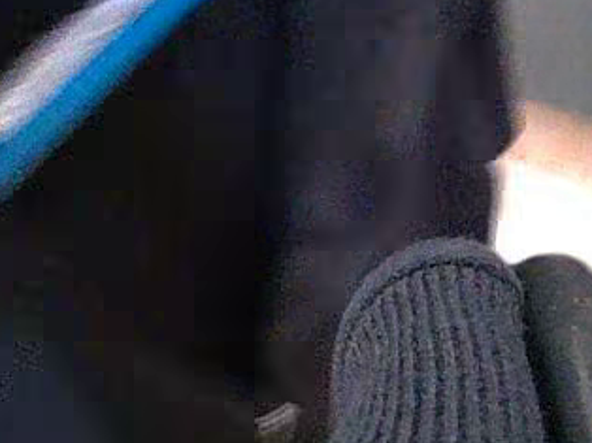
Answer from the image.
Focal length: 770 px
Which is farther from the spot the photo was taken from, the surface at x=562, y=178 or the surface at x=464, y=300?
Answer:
The surface at x=562, y=178
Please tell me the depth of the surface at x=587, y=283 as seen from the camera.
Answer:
Around 0.078 meters
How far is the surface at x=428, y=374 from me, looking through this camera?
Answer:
Around 0.066 meters
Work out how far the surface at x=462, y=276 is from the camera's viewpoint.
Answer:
Around 0.077 meters
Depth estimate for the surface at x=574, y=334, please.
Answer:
Around 0.069 meters
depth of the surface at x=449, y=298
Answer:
Around 0.074 meters
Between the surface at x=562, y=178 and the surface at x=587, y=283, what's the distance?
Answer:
Around 0.951 meters
